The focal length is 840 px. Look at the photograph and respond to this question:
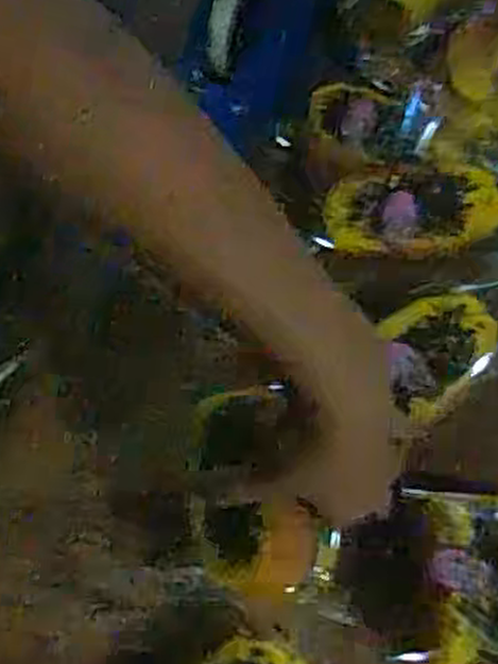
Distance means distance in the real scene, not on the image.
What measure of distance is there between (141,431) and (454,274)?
0.254 meters

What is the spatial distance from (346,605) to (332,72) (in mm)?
376

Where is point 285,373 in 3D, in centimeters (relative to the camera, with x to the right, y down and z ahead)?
(2.1, 2.4, 48.7)

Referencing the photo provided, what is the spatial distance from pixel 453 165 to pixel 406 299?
0.105 metres

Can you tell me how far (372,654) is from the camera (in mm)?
508

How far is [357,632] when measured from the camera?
1.671ft

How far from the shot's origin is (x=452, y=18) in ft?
1.954

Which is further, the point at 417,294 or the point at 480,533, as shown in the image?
the point at 417,294

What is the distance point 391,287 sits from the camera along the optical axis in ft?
1.948

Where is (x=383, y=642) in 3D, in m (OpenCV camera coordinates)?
(0.081, 0.187, 0.505)

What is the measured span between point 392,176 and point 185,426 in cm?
24.6

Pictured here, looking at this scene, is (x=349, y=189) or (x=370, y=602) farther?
(x=349, y=189)

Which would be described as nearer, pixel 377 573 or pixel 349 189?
pixel 377 573

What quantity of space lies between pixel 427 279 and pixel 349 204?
78mm

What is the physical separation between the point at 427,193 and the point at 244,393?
0.730 ft

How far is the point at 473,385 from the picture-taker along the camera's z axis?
57.2 centimetres

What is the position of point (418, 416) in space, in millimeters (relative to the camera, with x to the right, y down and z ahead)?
(112, 56, 551)

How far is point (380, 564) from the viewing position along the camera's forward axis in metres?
0.505

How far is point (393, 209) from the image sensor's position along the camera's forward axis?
1.992 ft

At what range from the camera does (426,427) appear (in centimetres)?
55.2

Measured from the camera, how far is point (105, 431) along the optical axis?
499 mm
